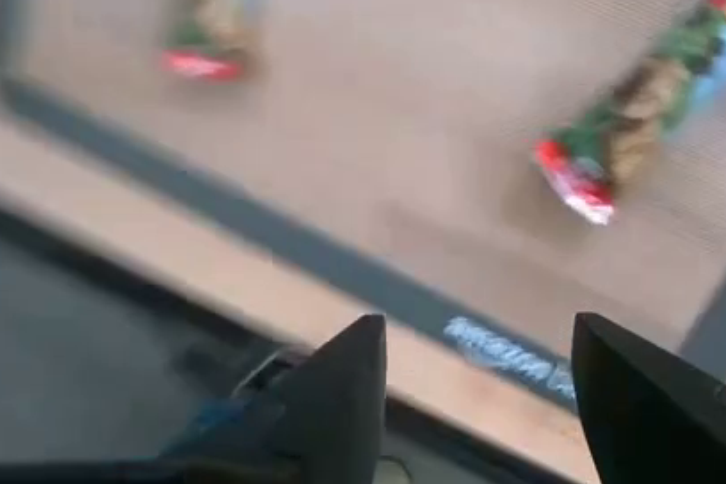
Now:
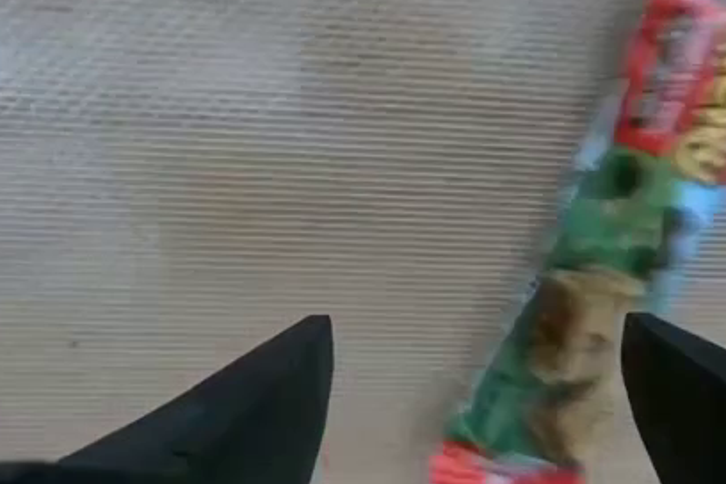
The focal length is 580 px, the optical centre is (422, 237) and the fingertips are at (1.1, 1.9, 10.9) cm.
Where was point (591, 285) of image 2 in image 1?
[661, 67]
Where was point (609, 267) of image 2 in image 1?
[674, 61]
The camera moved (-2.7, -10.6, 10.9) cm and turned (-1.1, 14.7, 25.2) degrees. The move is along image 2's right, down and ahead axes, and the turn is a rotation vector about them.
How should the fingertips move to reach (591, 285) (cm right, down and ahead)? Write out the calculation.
Same point in image 1: (661, 67)
Lens distortion: small
Without the rotation = (661, 67) rotated by (1.1, -14.7, -25.2) degrees = (415, 13)
Parallax in y = 13 - 285 = -272 px
Pixels from centre = 13 - 237 = -224 px
Depth = (focal length · move down - pixels from centre · move ahead) / parallax = (580 · (-10.6) - (-224) · 10.9) / (-272) = (-6148 - (-2441.6)) / (-272) = -3706.4 / (-272) = 13.6 cm
Right of the camera = (x - centre x) · depth / focal length = (591 - 422) · 13.6 / 580 = 4.0 cm
Down from the camera = (y - centre y) · depth / focal length = (285 - 237) · 13.6 / 580 = 1.1 cm
Offset = (right, down, depth) - fingertips = (4.0, 1.1, 13.6) - (1.1, 1.9, 10.9) = (2.9, -0.8, 2.7) cm
Is that point where the fingertips would close? no
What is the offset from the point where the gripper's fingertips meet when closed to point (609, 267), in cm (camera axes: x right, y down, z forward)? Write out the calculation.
Same point in image 1: (674, 61)
Lens distortion: small
Without the rotation = (674, 61) rotated by (1.1, -14.7, -25.2) degrees = (423, 4)
Parallax in y = 4 - 267 = -263 px
Pixels from centre = 4 - 237 = -233 px
Depth = (focal length · move down - pixels from centre · move ahead) / parallax = (580 · (-10.6) - (-233) · 10.9) / (-263) = (-6148 - (-2539.7)) / (-263) = -3608.3 / (-263) = 13.7 cm
Right of the camera = (x - centre x) · depth / focal length = (609 - 422) · 13.7 / 580 = 4.4 cm
Down from the camera = (y - centre y) · depth / focal length = (267 - 237) · 13.7 / 580 = 0.7 cm
Offset = (right, down, depth) - fingertips = (4.4, 0.7, 13.7) - (1.1, 1.9, 10.9) = (3.3, -1.2, 2.8) cm
Is that point where the fingertips would close? no
